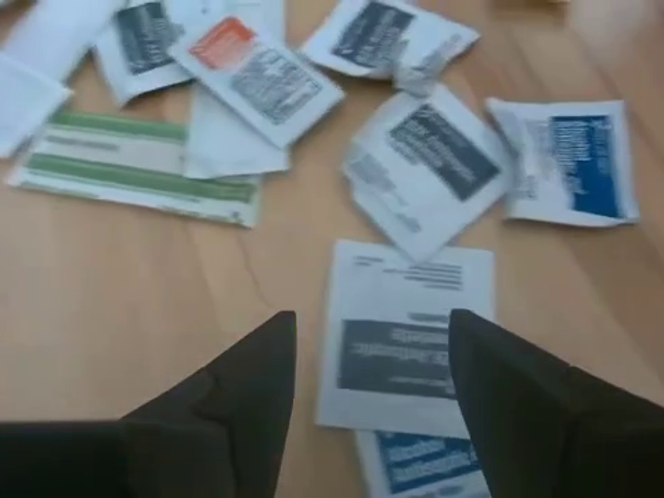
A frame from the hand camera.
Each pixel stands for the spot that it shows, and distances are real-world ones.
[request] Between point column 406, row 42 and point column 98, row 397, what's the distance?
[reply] About 16.0 centimetres.
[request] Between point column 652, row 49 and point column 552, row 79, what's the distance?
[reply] About 4.3 centimetres.
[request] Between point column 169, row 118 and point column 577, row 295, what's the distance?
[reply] About 14.9 centimetres.
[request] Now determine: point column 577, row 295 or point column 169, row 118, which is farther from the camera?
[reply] Looks like point column 169, row 118.
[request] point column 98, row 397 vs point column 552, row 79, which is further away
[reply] Point column 552, row 79 is further away.
